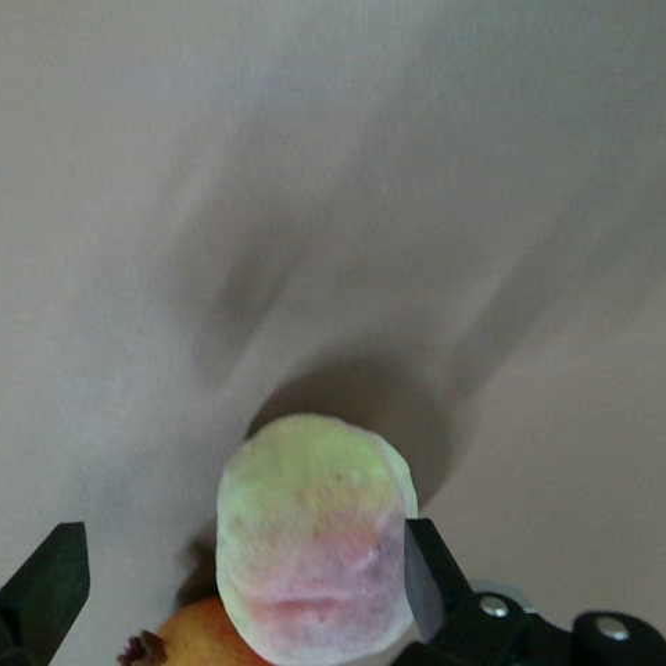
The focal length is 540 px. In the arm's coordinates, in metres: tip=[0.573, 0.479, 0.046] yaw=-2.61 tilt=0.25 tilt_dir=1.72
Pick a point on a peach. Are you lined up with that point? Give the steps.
Peach: pixel (317, 500)
Going straight down, the gripper lands at: (246, 530)
Error right in the picture ≈ 0.021 m
Error up in the picture ≈ 0.012 m
Picture right, in the arm's axes = (cos(yaw), sin(yaw)) = (cos(-2.61), sin(-2.61)) = (-0.862, -0.507)
Picture up, in the arm's axes = (-sin(yaw), cos(yaw)) = (0.507, -0.862)
Move = error right · picture right + error up · picture up = 0.021 · (-0.862, -0.507) + 0.012 · (0.507, -0.862) = (-0.012, -0.021) m
Goal = tip + move = (0.573, 0.479) + (-0.012, -0.021) = (0.561, 0.458) m
Distance to move = √((-0.012)² + (-0.021)²) = 0.024 m
Lined up (within 0.02 m)? 0.024 ≥ 0.02, so no
